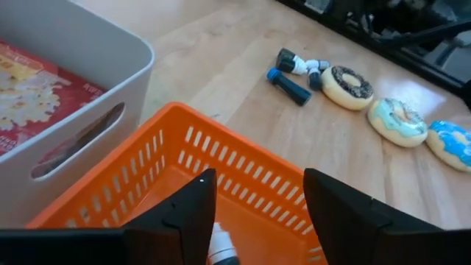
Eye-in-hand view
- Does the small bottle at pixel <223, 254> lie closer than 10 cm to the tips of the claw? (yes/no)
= yes
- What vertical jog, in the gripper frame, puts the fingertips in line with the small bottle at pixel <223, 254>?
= down: 7.0 cm
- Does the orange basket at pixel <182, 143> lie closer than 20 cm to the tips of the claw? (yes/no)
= yes
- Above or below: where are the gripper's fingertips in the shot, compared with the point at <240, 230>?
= above
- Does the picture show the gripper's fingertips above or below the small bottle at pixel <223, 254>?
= above
